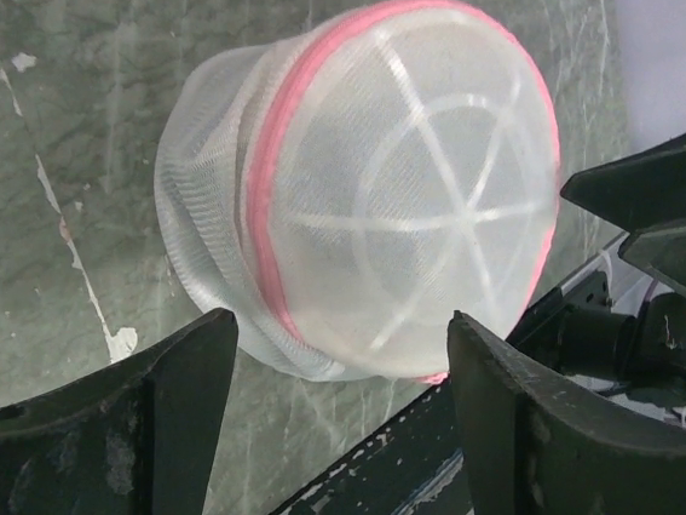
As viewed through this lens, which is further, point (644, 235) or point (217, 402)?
point (644, 235)

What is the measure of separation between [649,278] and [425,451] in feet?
1.42

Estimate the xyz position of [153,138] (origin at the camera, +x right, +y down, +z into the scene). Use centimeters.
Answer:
(-9.0, -5.6, 25.0)

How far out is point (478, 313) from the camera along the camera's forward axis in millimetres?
224

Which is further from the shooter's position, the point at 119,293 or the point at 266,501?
the point at 266,501

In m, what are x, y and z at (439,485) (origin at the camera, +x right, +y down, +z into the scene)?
(0.073, 0.171, 0.388)

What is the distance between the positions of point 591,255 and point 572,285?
2.24 inches

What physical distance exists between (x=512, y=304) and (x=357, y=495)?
0.18 m

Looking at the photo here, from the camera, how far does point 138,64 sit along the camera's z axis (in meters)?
0.24

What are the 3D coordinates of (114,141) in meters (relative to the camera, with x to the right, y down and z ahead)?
(-0.103, -0.052, 0.238)

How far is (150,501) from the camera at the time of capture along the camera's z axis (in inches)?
3.54

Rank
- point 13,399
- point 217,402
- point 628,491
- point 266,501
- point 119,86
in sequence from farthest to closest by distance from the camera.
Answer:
1. point 266,501
2. point 119,86
3. point 13,399
4. point 217,402
5. point 628,491

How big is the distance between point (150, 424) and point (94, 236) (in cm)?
16.9

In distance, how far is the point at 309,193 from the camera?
17.5cm

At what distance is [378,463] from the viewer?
1.152 feet

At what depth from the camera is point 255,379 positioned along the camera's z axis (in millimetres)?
291

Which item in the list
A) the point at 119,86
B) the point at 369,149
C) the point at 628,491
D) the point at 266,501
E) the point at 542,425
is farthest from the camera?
the point at 266,501

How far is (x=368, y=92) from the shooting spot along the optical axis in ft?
0.57

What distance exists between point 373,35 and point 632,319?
38.3 cm

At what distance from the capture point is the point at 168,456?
9.8 cm

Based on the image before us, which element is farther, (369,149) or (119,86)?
(119,86)

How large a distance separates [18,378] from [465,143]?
0.20 meters

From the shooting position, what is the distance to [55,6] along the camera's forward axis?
0.726ft
